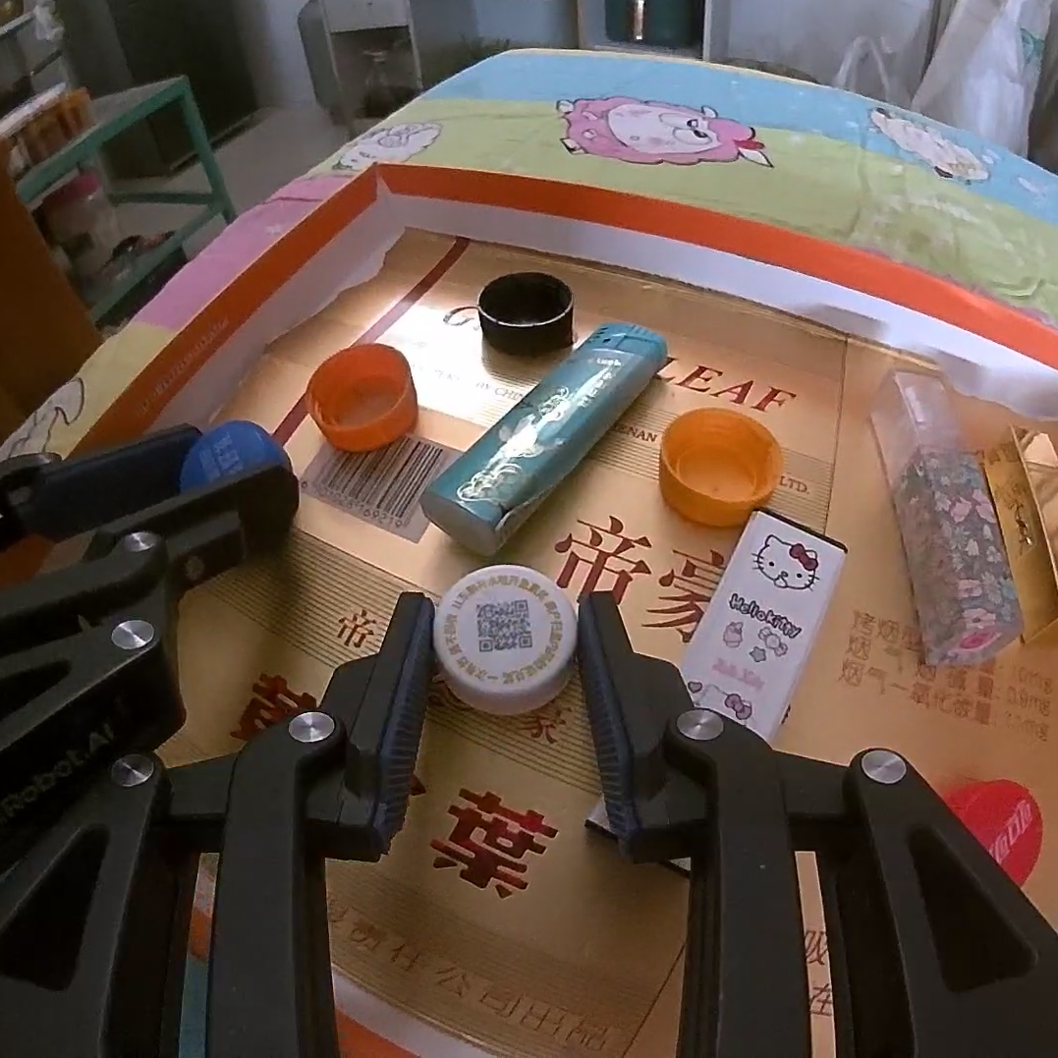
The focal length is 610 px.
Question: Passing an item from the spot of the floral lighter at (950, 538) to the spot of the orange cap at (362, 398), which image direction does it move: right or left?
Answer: Left

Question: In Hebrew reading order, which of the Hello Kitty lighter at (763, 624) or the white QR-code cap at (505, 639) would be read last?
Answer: The white QR-code cap

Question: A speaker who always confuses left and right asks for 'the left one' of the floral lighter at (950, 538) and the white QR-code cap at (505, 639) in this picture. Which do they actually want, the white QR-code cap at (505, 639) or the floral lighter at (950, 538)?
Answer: The floral lighter

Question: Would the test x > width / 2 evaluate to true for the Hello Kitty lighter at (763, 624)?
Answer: Yes

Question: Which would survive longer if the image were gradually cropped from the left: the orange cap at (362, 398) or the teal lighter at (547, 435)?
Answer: The teal lighter

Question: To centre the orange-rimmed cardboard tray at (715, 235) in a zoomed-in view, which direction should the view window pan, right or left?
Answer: Right

